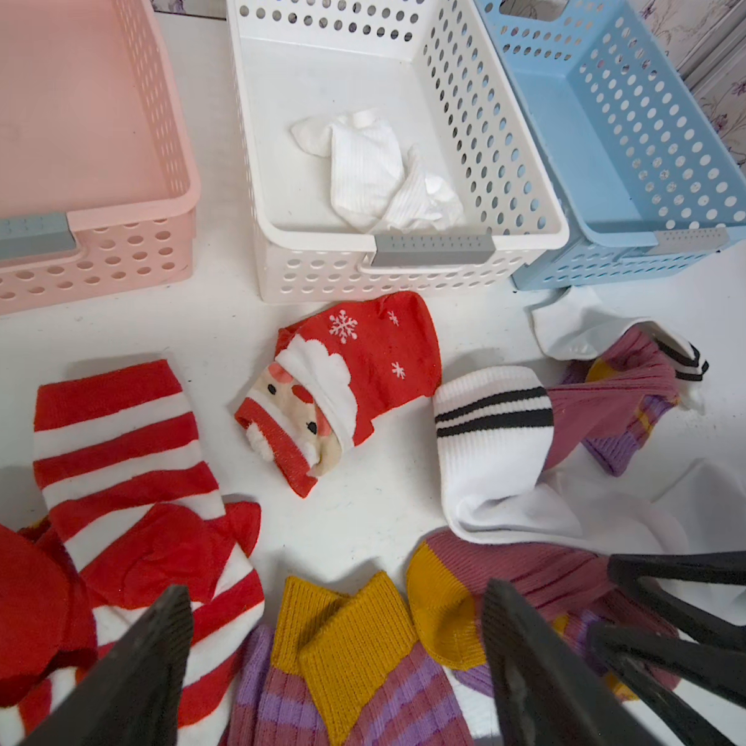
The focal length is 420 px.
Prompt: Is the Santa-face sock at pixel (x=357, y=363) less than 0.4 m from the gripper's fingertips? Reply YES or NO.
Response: YES

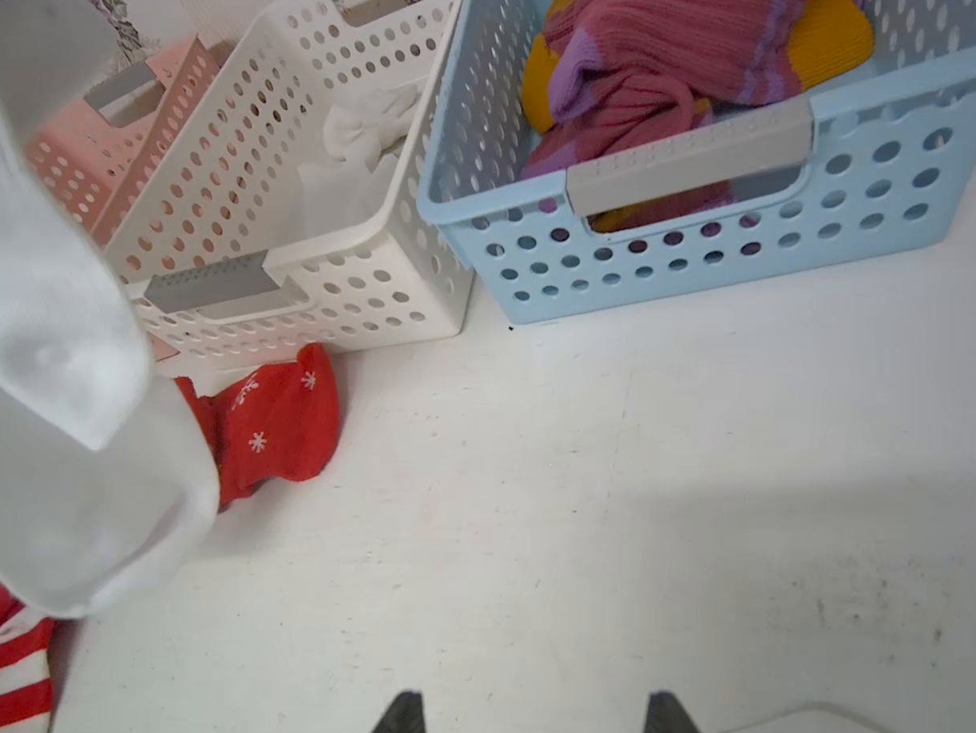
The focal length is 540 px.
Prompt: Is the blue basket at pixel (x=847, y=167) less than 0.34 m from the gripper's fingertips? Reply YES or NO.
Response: YES

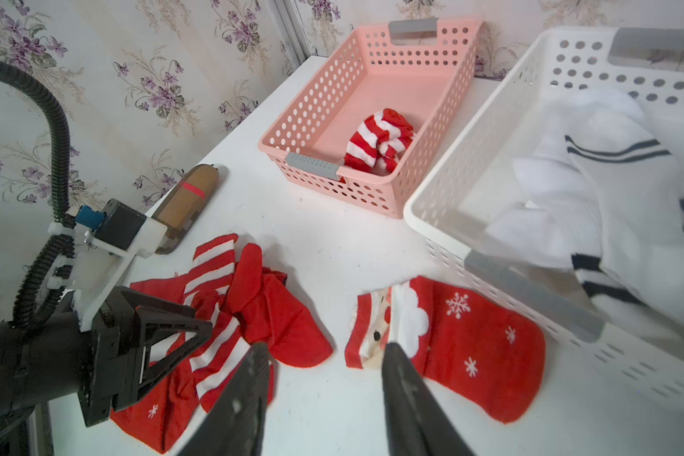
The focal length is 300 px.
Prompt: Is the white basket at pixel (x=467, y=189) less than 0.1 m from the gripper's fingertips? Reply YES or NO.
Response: NO

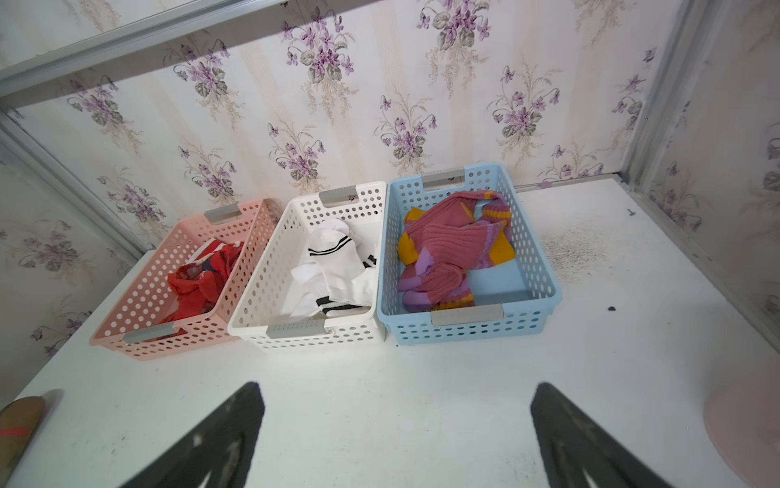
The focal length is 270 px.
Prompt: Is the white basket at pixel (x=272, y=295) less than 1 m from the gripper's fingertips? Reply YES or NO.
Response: YES

